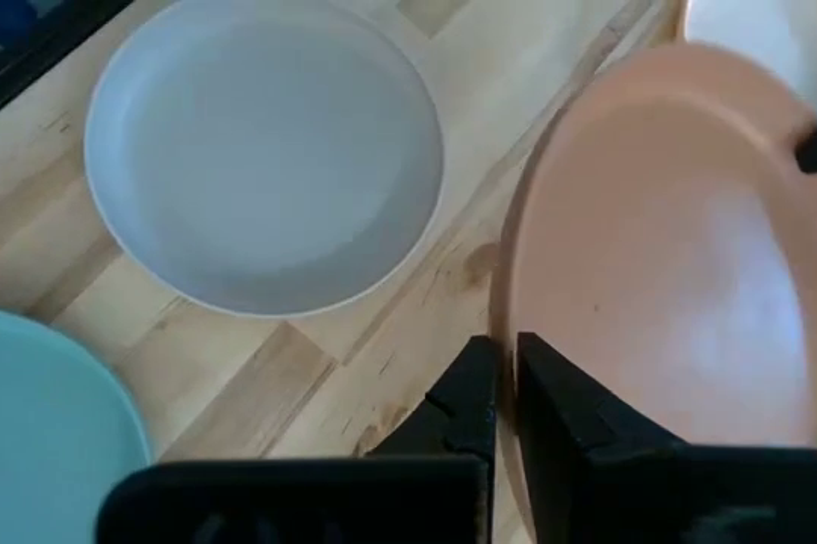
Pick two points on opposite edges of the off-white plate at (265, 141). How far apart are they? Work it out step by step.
Physical size ≈ 18.8 cm
Edges: (85, 157), (441, 157)
Apparent size = 441 - 85 = 356 px
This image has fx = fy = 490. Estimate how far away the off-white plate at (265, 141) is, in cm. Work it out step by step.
Depth = focal length × physical size / apparent size = 490 × 18.8 / 356 = 25.9 cm
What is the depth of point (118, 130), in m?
0.26
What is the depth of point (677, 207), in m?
0.16
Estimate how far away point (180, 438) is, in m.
0.26
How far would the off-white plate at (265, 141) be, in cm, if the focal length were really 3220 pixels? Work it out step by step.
Depth = focal length × physical size / apparent size = 3220 × 18.8 / 356 = 170.0 cm
